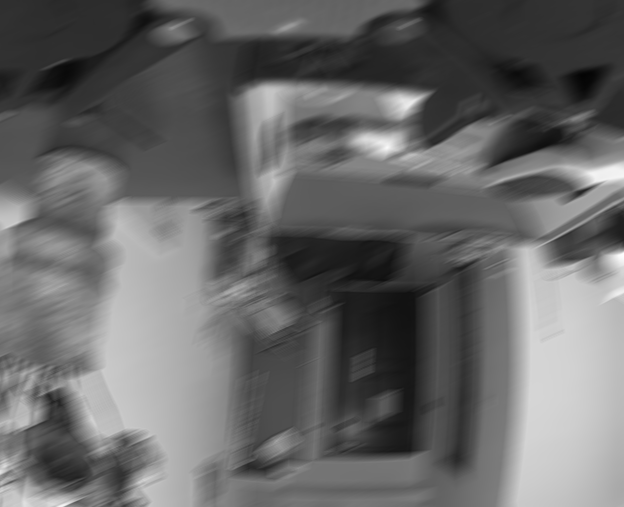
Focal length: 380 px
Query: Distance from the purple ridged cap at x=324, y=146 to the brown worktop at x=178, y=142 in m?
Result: 0.15
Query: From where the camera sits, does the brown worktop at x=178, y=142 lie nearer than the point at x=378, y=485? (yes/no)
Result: yes
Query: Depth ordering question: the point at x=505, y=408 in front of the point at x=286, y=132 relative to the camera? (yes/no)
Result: no
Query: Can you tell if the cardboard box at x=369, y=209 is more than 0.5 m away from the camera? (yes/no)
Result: no
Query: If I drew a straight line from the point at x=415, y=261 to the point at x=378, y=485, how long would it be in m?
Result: 2.85
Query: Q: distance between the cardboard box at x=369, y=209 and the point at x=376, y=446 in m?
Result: 4.68
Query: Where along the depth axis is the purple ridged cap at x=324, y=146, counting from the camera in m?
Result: 0.33
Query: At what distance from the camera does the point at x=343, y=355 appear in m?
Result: 4.65
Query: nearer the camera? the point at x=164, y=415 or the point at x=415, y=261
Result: point at x=164, y=415
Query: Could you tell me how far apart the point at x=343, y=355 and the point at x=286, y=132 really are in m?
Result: 4.53
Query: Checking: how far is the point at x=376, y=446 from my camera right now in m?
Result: 4.31
